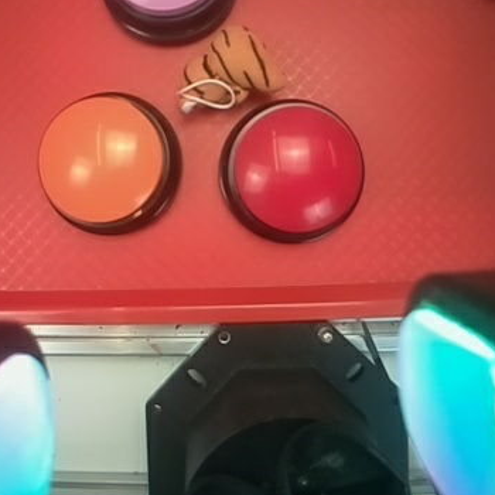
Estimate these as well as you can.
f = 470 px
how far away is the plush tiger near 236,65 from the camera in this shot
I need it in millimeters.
256 mm.
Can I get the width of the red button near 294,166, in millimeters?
84 mm.
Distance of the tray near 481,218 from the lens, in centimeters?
29.7 cm.
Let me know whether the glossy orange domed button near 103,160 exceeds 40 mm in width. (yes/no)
Yes.
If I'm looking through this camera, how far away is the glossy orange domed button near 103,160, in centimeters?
26.3 cm.
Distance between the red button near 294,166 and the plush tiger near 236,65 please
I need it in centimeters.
6.4 cm.
